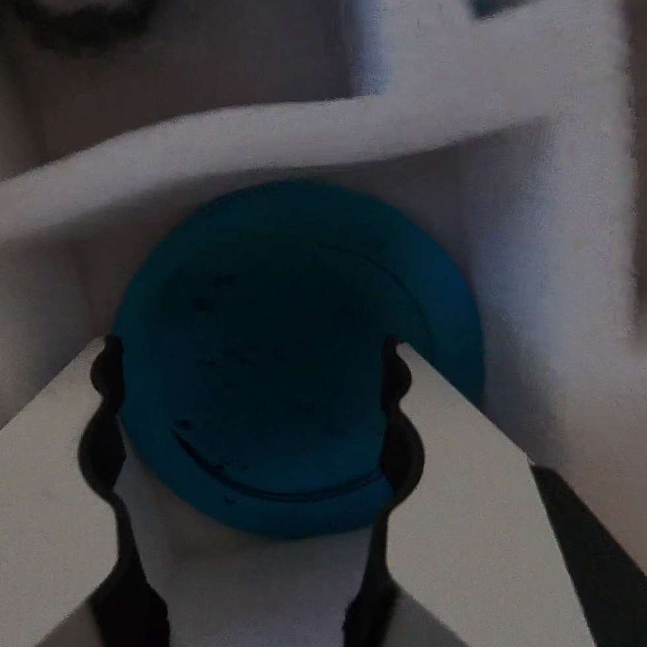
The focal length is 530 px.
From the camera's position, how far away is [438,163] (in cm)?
16.8

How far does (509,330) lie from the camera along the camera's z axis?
149 mm

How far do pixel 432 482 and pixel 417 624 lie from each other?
0.085 feet

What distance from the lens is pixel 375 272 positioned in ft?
0.555

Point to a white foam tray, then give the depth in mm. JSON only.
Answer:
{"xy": [379, 134], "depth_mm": 107}

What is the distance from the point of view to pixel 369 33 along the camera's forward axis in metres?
0.117

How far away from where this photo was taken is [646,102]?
0.168 meters

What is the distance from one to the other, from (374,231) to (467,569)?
112 millimetres

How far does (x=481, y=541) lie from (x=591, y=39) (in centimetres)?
8.8

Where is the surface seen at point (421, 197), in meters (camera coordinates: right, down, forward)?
(0.028, -0.035, 0.170)

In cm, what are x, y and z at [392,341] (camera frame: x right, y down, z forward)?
(1.8, 0.6, 15.2)

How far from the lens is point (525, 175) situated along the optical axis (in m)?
0.123

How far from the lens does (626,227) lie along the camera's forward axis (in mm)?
115

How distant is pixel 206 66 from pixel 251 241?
0.048 meters

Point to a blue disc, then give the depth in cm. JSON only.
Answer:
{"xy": [300, 312], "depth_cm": 17.0}

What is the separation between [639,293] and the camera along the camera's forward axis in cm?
17.3
